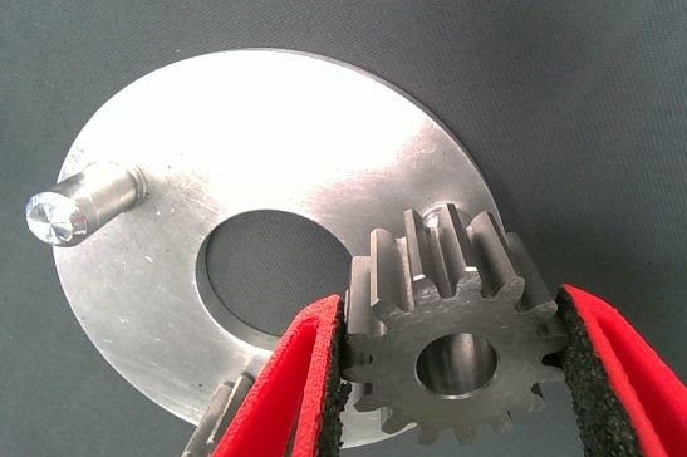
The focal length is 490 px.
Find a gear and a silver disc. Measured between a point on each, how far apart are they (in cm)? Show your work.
Gear: pixel (445, 283), depth ~ 8.5 cm
Silver disc: pixel (232, 132), depth ~ 12.7 cm
Offset across the image ~ 6.1 cm
Depth offset = 12.7 - 8.5 = 4.2 cm
Distance = sqrt(offset across the image**2 + depth offset**2) = sqrt(6.1**2 + 4.2**2) = 7.4 cm
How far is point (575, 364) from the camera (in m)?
0.083
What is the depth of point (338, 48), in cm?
12.3
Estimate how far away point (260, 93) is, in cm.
12.3
